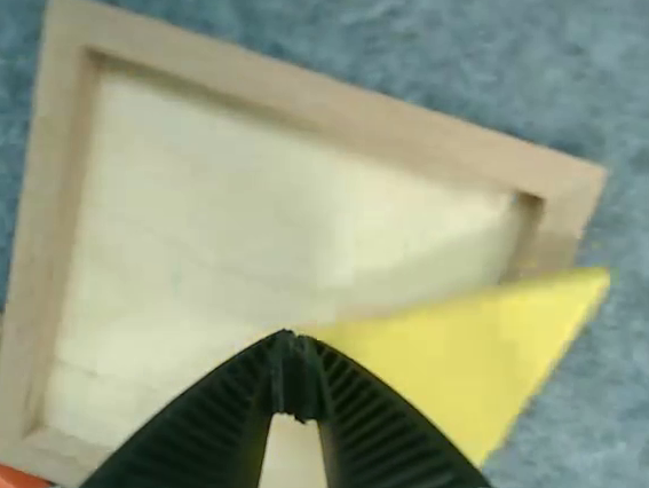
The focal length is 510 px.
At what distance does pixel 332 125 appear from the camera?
108 mm

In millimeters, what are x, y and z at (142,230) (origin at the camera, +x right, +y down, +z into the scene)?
(-43, -3, 124)

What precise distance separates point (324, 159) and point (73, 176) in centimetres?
6.1

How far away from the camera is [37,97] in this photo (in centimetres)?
11.8

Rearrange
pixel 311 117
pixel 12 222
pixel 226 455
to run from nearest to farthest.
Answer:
1. pixel 226 455
2. pixel 311 117
3. pixel 12 222

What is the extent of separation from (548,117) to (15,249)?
0.129 meters

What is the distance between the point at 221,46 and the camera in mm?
109

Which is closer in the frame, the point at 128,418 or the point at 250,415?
the point at 250,415

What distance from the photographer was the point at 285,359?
11.3 cm

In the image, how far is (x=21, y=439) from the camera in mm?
135

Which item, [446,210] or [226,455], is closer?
[226,455]

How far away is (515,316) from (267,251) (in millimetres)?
57

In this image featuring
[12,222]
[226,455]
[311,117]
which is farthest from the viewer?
[12,222]

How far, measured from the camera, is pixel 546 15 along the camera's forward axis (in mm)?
107

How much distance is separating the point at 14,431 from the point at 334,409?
0.091 meters

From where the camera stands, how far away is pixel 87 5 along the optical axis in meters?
0.110

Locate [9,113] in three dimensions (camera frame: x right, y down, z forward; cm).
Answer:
(-7.4, -3.0, 12.2)

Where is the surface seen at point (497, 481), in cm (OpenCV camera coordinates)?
(4.5, 6.1, 13.2)

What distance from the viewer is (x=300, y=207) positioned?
115mm

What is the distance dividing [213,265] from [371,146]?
0.152 ft

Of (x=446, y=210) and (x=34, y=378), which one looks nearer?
(x=446, y=210)

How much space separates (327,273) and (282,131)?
33mm

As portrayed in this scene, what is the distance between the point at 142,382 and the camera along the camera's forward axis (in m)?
0.133
